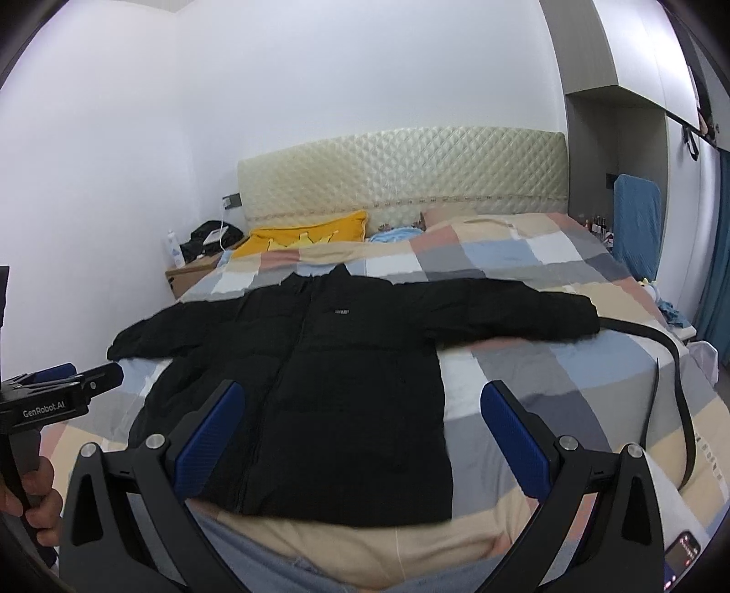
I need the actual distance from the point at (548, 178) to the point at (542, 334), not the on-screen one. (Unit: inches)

~39.7 in

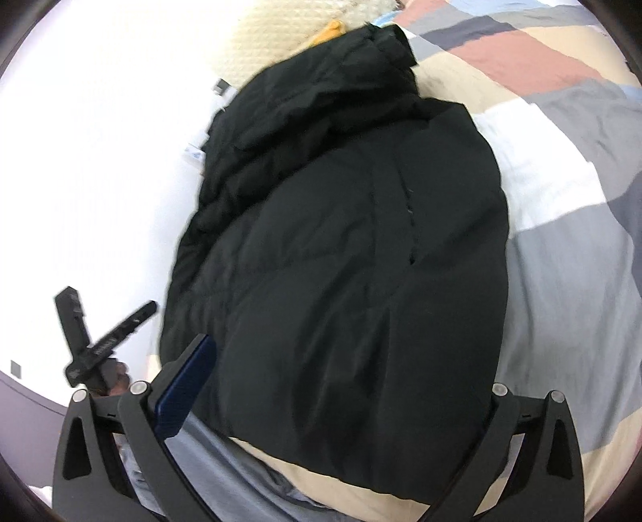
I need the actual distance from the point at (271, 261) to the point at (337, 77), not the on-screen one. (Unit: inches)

~8.2 in

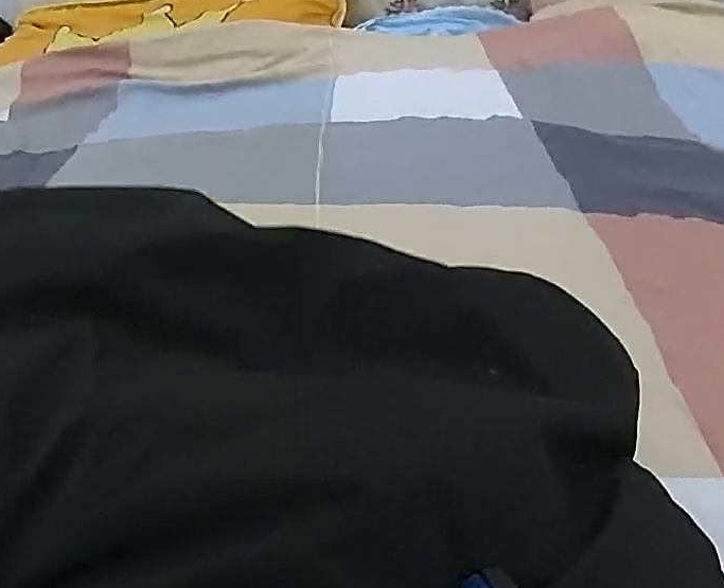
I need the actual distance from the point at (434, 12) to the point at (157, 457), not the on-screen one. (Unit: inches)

~36.2 in

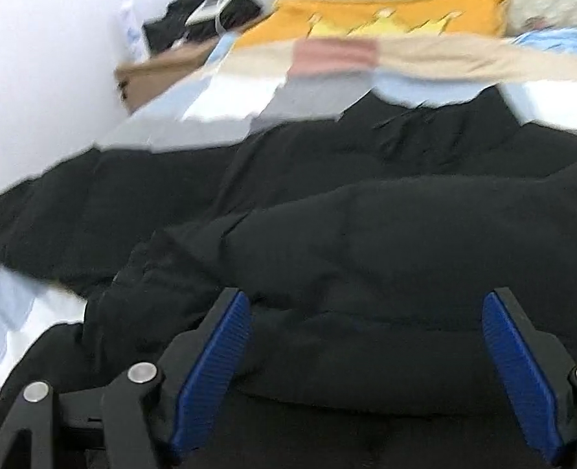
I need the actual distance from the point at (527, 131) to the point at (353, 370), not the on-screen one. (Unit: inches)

~12.6 in

